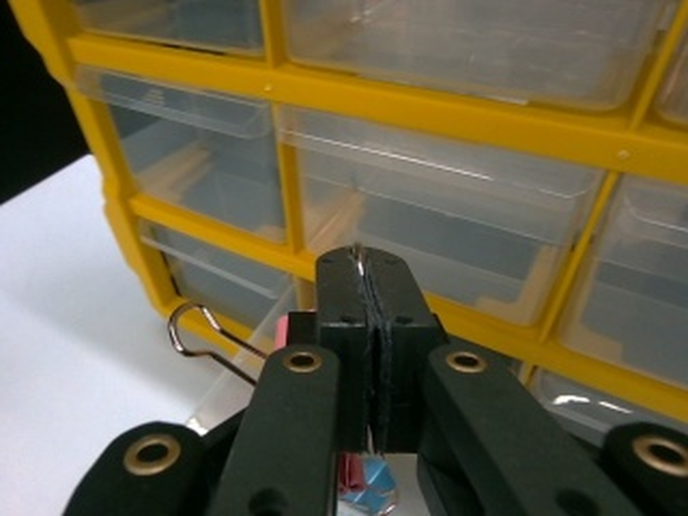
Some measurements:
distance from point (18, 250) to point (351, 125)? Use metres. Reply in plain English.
Best guess: 0.413 meters.
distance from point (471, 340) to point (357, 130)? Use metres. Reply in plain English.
Best guess: 0.105 meters.
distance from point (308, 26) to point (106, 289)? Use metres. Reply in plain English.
Best guess: 0.316 meters.
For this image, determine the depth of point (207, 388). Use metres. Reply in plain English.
Point (207, 388) sits about 0.319 meters away.
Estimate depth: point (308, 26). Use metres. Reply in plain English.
It's 0.167 meters away.
